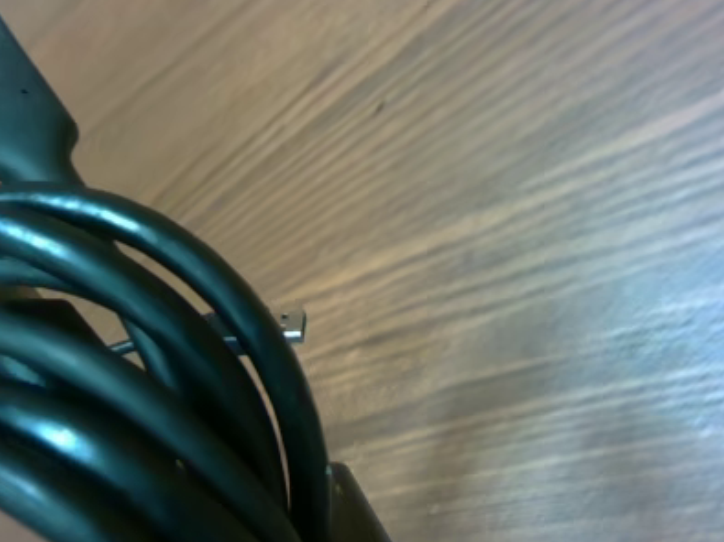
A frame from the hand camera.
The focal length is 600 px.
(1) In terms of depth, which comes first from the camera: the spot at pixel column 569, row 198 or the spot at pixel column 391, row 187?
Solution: the spot at pixel column 569, row 198
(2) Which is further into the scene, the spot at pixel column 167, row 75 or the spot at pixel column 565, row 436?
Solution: the spot at pixel column 167, row 75
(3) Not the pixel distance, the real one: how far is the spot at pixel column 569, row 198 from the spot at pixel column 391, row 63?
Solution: ~123 mm
